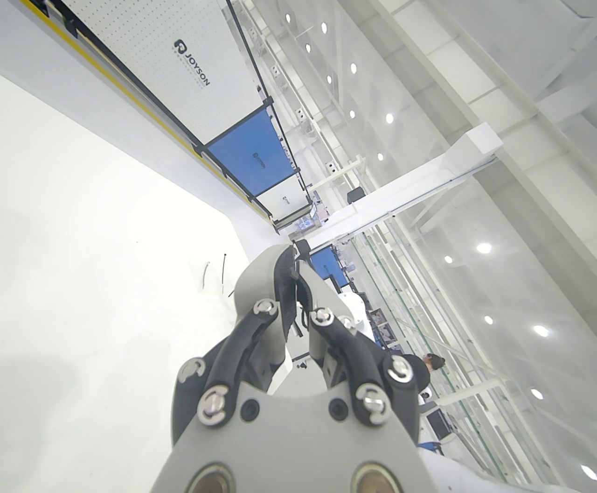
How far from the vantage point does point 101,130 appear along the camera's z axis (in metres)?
1.033

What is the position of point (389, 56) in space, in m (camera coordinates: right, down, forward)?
(1.478, -2.964, 3.172)

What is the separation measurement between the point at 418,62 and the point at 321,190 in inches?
89.24

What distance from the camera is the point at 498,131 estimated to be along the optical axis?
2360mm

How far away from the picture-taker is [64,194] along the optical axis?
0.881 ft

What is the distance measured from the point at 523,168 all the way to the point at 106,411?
345.3cm

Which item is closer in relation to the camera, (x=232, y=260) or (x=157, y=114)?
(x=232, y=260)

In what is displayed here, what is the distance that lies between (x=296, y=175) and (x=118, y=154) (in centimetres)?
230.0

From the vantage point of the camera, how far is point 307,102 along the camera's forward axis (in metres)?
4.344

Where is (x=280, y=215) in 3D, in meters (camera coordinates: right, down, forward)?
(-0.176, -0.526, 3.105)

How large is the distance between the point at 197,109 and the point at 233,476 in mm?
2062

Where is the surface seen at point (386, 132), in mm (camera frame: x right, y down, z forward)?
(1682, -2105, 3706)

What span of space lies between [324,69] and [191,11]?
389.4cm

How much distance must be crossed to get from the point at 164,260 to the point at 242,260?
0.315 metres

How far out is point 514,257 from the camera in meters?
2.789

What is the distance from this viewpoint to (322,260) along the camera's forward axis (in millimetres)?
3314

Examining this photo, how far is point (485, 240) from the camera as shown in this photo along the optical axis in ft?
10.076

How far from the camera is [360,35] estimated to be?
10.801 ft

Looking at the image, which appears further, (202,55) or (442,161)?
(442,161)

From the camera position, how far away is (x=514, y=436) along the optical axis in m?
3.537

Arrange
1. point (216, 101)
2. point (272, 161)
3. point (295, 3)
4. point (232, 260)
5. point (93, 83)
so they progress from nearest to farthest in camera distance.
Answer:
point (232, 260)
point (93, 83)
point (216, 101)
point (272, 161)
point (295, 3)

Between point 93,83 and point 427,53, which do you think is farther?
point 427,53

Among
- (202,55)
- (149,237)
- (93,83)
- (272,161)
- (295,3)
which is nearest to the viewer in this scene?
(149,237)
